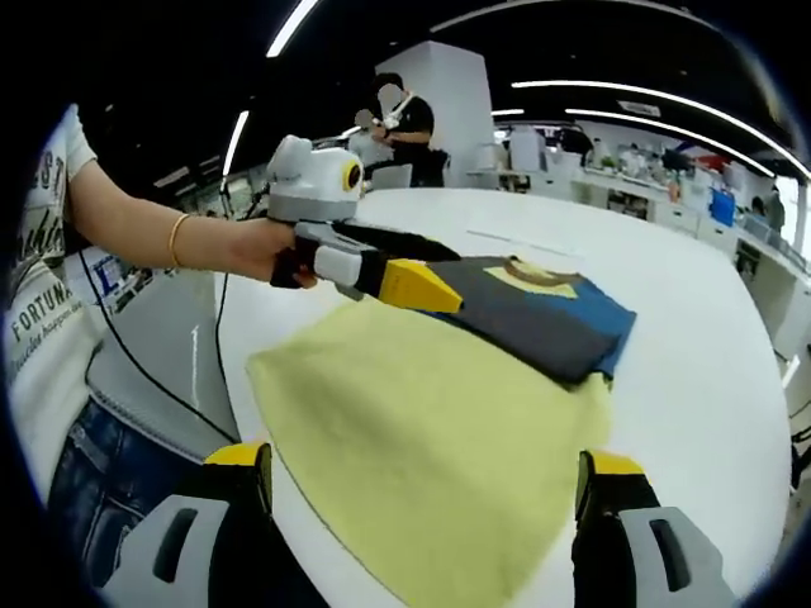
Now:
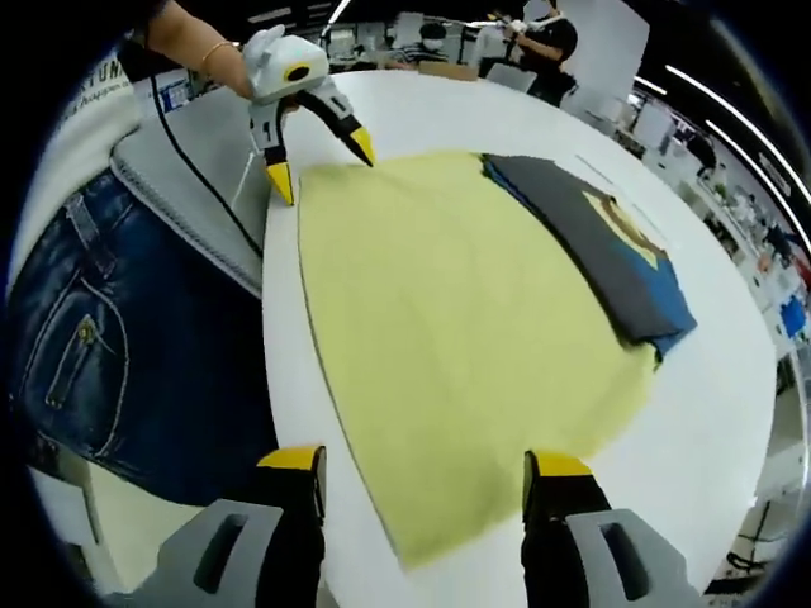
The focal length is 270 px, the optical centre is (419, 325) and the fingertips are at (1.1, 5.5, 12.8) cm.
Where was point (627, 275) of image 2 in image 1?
[549, 322]
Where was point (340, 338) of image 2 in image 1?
[331, 500]
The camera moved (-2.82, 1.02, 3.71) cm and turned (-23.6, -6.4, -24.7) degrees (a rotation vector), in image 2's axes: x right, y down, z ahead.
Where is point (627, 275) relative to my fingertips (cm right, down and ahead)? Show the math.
Same point in image 1: (549, 322)
Lens distortion: too large to triangulate
Depth by eye ≈ 21.1 cm
Right of the camera ≈ 21.2 cm
Down from the camera ≈ -5.2 cm
Offset = (right, down, depth) − fingertips = (21.2, -5.2, 21.1) − (1.1, 5.5, 12.8) = (20.1, -10.7, 8.3) cm
Between the fingers? no
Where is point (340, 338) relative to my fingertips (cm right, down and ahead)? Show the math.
Same point in image 1: (331, 500)
Lens distortion: too large to triangulate
Depth by eye ≈ 16.0 cm
Right of the camera ≈ -4.9 cm
Down from the camera ≈ 0.8 cm
Offset = (right, down, depth) − fingertips = (-4.9, 0.8, 16.0) − (1.1, 5.5, 12.8) = (-6.0, -4.7, 3.2) cm
Between the fingers? no
